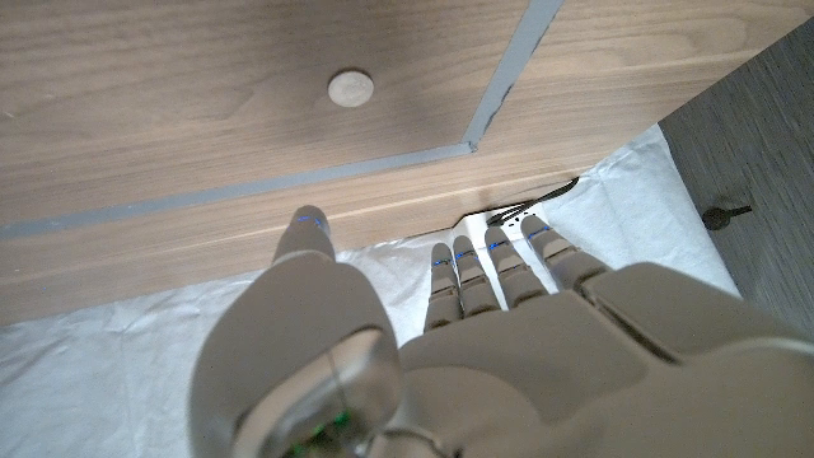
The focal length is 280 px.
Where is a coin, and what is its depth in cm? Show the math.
Position in the image: (352, 87)
Edge pixels: (328, 89), (373, 89)
Size in pixels = 373 − 328 = 45 px
Real size ≈ 2.3 cm
Depth = focal length × real size / size in pixels = 280 × 2.3 / 45 = 14.3 cm
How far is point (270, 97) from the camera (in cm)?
14.2
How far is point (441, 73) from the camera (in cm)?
15.5
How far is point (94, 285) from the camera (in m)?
0.345
